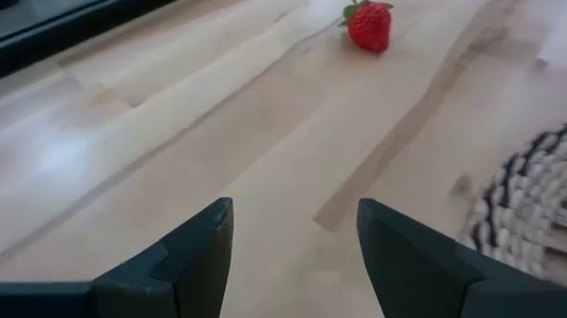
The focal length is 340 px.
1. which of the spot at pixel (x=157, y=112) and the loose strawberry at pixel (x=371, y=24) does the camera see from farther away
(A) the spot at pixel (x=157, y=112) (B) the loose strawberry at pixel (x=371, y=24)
B
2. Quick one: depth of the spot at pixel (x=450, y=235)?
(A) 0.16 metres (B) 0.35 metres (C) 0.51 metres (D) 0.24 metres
A
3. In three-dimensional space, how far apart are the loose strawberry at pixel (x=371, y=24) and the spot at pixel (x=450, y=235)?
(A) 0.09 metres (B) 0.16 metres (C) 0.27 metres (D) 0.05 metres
B
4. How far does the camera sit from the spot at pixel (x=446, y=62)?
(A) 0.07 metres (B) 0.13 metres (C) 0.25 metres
C
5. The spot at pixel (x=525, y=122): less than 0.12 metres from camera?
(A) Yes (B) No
B
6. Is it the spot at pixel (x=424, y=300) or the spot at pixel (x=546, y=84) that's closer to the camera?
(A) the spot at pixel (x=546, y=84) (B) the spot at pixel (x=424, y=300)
B
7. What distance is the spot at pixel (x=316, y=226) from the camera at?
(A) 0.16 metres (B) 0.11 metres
A
